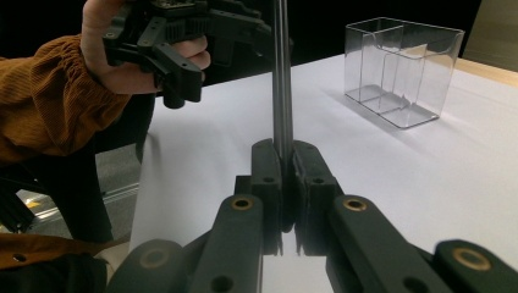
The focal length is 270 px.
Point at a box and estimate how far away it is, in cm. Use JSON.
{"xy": [402, 53], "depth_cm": 28.7}
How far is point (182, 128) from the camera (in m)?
0.403
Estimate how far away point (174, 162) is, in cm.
33.1
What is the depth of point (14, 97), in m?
0.261
